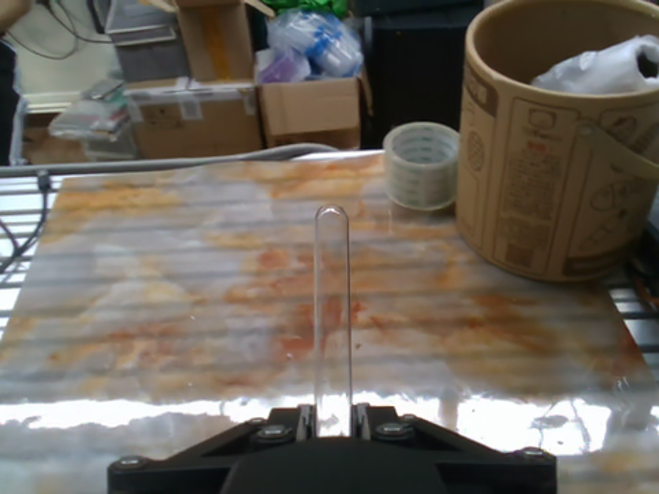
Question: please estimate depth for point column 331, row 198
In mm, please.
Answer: about 755 mm

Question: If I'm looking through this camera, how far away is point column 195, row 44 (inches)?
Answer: about 79.3 in

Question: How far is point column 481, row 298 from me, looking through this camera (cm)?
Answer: about 62.6 cm

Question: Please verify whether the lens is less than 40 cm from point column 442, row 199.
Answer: no

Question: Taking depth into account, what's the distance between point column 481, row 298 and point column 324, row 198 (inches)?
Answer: about 9.2 in

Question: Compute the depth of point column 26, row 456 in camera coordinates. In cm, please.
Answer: about 52.9 cm

